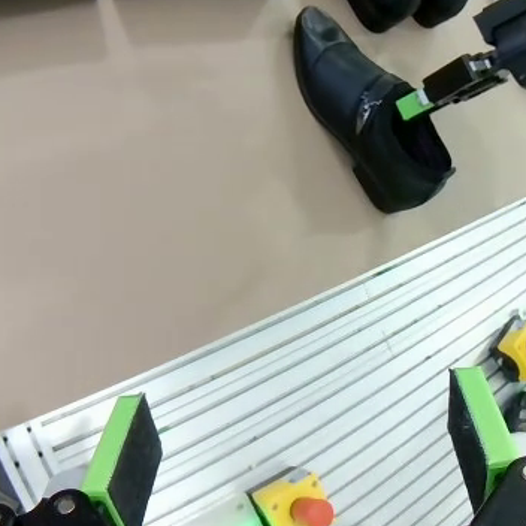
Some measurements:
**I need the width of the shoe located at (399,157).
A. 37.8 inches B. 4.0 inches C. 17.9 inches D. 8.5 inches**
B

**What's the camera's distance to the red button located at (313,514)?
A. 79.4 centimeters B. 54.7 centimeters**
B

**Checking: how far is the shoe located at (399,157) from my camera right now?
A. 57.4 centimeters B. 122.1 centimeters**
A

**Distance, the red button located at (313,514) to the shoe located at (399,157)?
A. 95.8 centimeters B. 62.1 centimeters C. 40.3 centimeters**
C

